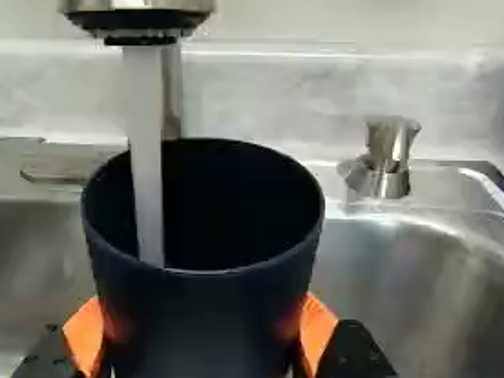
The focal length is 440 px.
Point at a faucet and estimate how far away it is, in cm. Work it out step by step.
Location: (377, 174)
Endpoints: (371, 196), (383, 115)
Size in pixels = sqrt((383 - 371)^2 + (196 - 115)^2) = 82 px
Actual size: about 6.6 cm
Depth = focal length * actual size / size in pixels = 440 * 6.6 / 82 = 35.4 cm
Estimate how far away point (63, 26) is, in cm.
43.9
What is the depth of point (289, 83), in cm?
42.3
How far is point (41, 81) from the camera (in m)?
0.449
